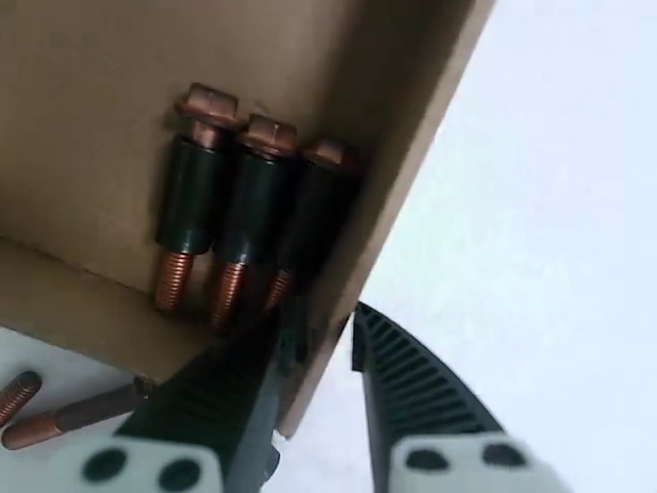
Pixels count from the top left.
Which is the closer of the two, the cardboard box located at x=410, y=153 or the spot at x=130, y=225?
the cardboard box located at x=410, y=153

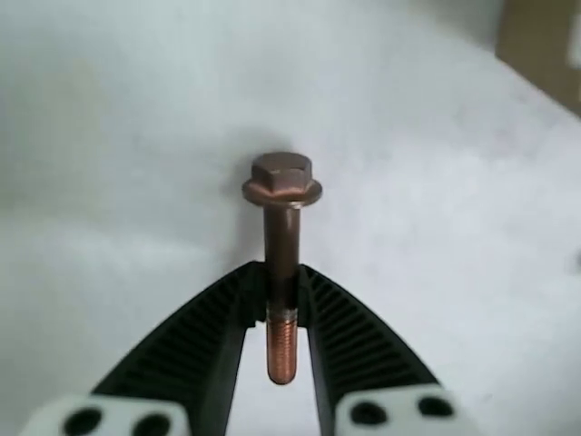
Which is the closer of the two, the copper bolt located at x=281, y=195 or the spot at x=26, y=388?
the copper bolt located at x=281, y=195

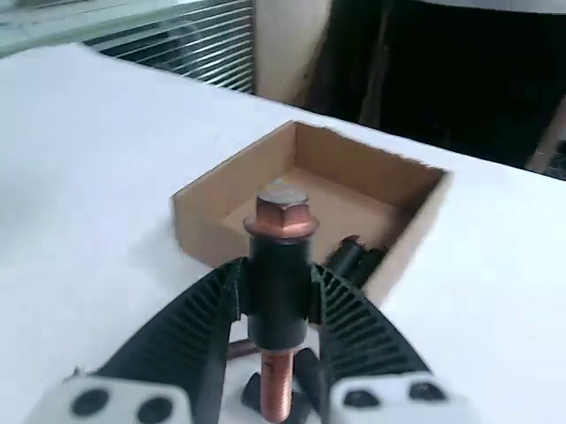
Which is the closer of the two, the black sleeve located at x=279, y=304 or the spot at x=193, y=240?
the black sleeve located at x=279, y=304

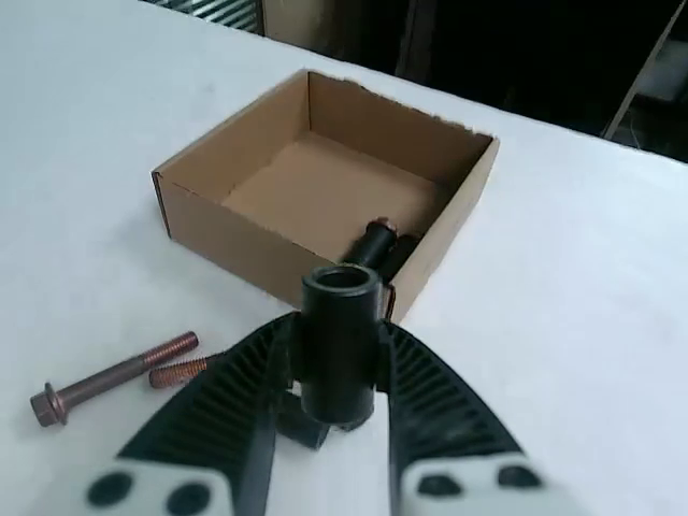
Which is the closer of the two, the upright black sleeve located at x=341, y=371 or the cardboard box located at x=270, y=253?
the upright black sleeve

